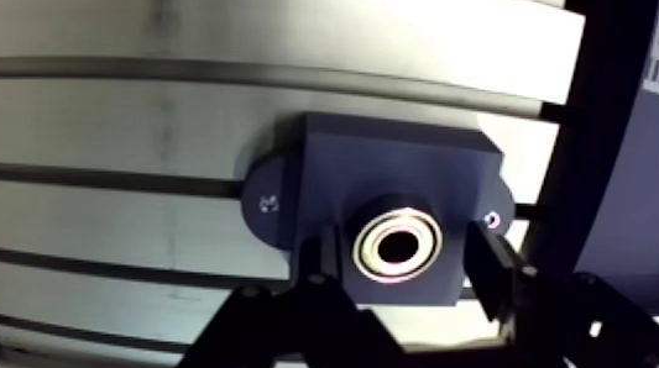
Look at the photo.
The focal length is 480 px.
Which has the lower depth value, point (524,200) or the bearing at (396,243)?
the bearing at (396,243)

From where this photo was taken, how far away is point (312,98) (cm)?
approx. 18.1cm

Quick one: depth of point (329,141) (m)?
approx. 0.163m

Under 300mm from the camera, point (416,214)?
yes

